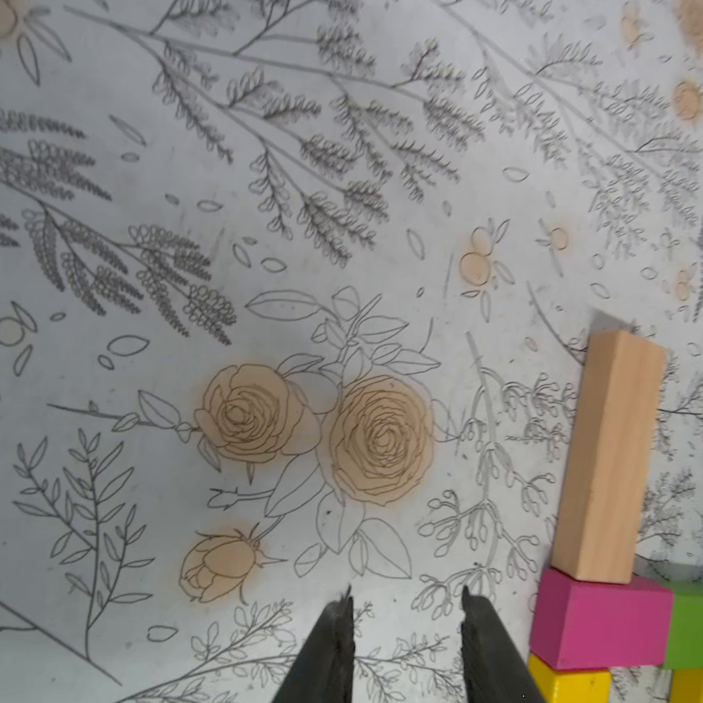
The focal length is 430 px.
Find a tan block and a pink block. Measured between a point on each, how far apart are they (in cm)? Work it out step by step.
Tan block: at (625, 363), depth: about 16.3 cm
Pink block: at (600, 624), depth: about 15.8 cm
Offset across the image: about 9.1 cm
Depth offset = 16.3 - 15.8 = 0.5 cm
Straight-line distance = sqrt(offset across the image^2 + depth offset^2) = sqrt(9.1^2 + 0.5^2) = 9.1 cm
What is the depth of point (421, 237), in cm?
14.2
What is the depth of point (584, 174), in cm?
17.3
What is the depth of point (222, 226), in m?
0.12
